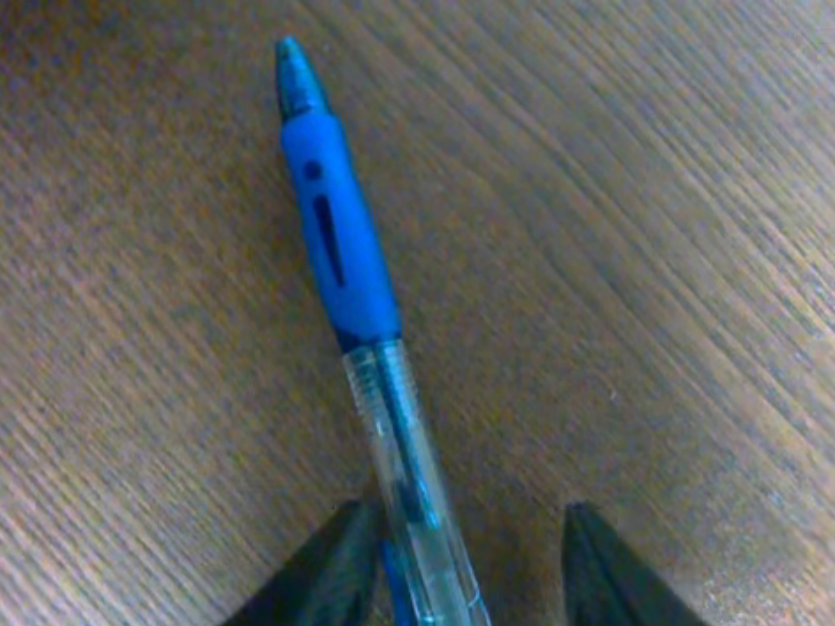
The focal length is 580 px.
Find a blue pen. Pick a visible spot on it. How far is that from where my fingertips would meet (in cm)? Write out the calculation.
Where the fingertips would meet: pixel (469, 527), depth: about 9.5 cm
Blue pen: pixel (344, 248), depth: about 9.7 cm
Ahead = object depth - fingertip depth = 9.7 - 9.5 = 0.2 cm
Right of the fingertips: about -2.1 cm
Down from the fingertips: about -4.6 cm
Total distance = sqrt(ahead^2 + right^2 + down^2) = sqrt(0.2^2 + (-2.1)^2 + (-4.6)^2) = 5.1 cm
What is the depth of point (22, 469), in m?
0.095
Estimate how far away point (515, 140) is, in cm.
11.4
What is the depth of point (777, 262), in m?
0.117
